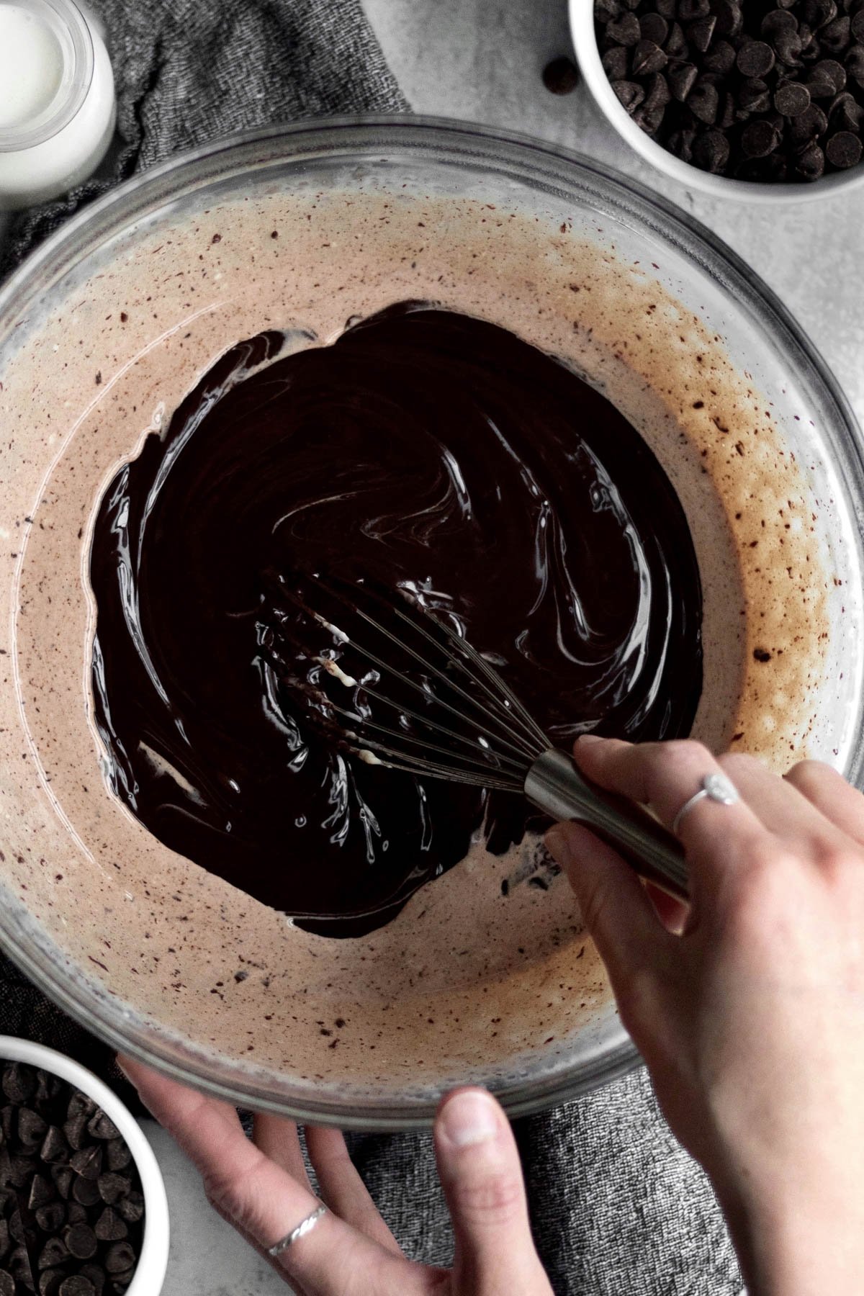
the stainless steel whisk handle near 609,819 camera range:
43.8 cm
